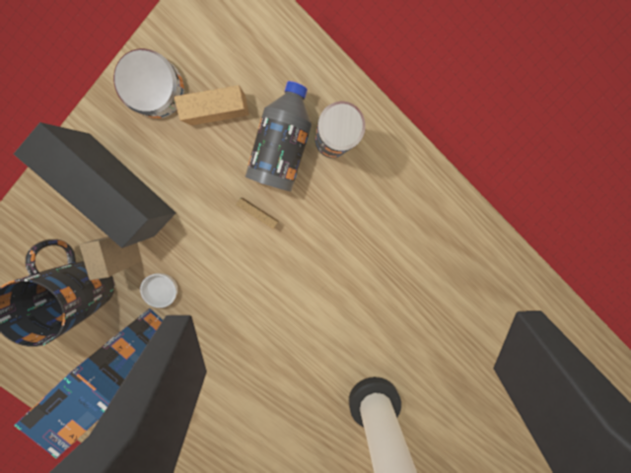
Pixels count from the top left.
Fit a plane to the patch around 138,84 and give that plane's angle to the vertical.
90 deg

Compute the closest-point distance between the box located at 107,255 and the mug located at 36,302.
2.4 centimeters

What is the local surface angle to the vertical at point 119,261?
0 deg

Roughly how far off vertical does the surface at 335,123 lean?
90 deg

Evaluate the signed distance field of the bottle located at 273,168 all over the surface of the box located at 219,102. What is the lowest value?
2.5 centimeters

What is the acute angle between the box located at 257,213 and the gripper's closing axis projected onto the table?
34 deg

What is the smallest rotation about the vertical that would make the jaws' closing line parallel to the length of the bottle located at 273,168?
72 deg

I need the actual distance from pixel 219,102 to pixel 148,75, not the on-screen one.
10.3 centimeters

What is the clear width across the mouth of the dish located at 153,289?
5.1 centimeters

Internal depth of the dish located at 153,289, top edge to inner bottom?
1.4 centimeters

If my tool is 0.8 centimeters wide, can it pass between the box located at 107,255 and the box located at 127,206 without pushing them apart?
yes

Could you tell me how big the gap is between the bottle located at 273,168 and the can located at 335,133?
0.9 centimeters

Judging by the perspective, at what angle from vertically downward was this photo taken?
10 deg

